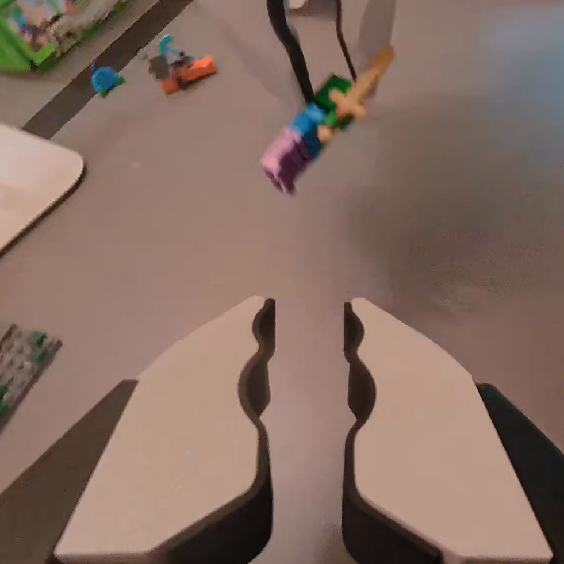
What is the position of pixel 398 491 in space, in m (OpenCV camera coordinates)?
(0.019, 0.033, 0.067)

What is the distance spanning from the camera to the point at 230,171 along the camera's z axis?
0.306 meters

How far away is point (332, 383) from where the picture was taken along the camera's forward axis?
0.191 meters

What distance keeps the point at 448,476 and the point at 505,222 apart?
0.179 m

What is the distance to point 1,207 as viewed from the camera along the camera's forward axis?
1.145ft

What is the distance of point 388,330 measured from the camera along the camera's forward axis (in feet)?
0.358

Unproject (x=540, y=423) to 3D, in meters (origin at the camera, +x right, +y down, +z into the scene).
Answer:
(0.095, 0.052, 0.156)

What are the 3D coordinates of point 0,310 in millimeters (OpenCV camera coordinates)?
(-162, 20, 285)

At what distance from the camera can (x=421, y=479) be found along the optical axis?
69mm

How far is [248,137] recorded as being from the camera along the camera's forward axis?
0.324 m

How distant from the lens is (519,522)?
2.41 inches

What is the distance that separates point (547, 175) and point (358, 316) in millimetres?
171

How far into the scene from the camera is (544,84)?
10.64 inches

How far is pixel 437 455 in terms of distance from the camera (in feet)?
0.240

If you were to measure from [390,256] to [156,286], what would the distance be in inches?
5.00
